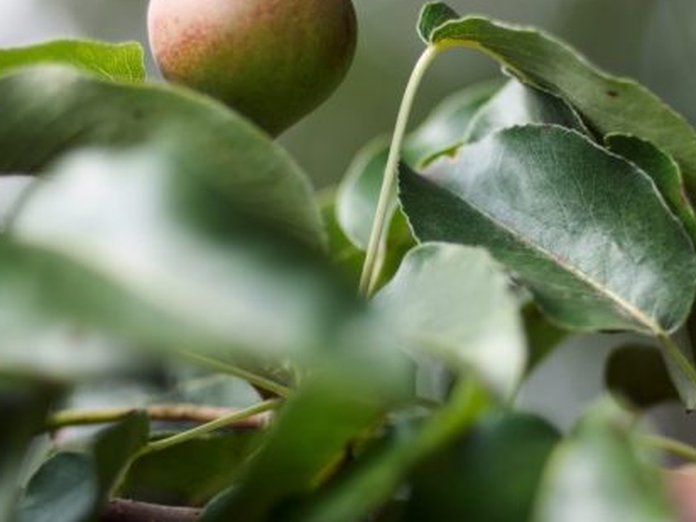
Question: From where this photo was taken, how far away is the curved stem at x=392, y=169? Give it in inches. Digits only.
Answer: 12.3

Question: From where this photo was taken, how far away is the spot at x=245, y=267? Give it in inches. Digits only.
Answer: 8.8

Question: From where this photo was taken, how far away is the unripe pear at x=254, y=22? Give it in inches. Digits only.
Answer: 12.4

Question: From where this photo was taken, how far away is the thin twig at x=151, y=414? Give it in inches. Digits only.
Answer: 13.3

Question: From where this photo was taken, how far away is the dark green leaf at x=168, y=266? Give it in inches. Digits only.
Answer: 8.8

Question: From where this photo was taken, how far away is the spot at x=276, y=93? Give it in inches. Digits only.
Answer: 12.6

